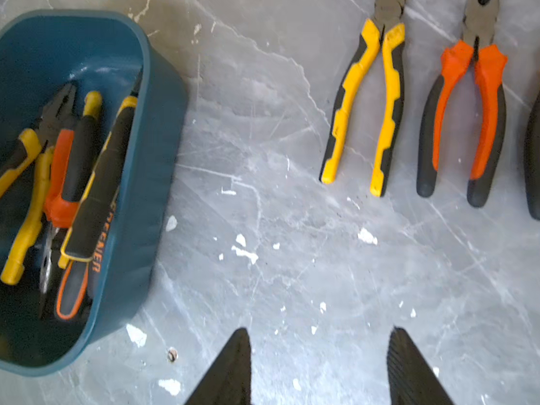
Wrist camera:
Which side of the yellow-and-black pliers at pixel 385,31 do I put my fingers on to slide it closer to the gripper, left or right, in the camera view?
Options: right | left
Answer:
right
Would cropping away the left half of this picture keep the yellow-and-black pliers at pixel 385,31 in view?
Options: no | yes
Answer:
yes
